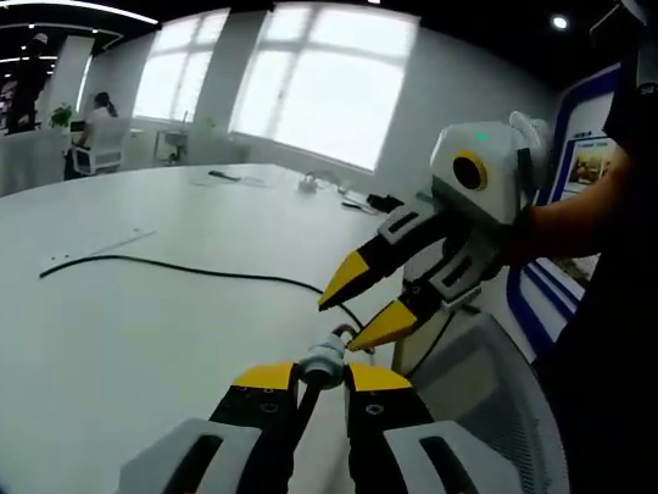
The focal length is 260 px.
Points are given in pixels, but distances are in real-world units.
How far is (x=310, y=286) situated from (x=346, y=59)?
8.158 ft

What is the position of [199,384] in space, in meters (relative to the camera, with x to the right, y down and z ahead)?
(-0.151, 0.162, 0.243)

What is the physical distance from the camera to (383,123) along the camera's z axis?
2.168 metres

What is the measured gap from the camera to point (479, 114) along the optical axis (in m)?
1.818

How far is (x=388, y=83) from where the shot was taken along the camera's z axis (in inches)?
79.99

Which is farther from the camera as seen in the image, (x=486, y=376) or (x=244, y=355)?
(x=244, y=355)

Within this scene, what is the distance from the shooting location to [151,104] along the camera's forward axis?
2.947 m

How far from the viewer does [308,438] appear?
228mm

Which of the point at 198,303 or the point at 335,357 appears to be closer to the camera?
the point at 335,357

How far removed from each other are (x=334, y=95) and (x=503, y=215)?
8.354ft

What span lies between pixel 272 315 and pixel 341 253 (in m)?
0.379

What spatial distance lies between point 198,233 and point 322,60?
2.451 meters

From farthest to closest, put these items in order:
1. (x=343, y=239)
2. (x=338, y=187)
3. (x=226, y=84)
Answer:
(x=226, y=84) → (x=338, y=187) → (x=343, y=239)

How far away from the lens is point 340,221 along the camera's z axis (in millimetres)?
1069

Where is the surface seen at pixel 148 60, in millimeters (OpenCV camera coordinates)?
(-3130, -3298, 2765)

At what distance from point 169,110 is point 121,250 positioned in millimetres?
3712

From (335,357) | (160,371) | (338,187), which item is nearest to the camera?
(335,357)

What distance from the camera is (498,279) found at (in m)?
2.030

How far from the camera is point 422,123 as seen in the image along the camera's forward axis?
6.661 ft

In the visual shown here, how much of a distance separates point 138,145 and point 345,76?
9.114 feet

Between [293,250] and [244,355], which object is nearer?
[244,355]

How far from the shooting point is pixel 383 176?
229.6cm

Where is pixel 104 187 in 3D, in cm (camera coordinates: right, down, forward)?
(-79.4, -21.5, 63.7)
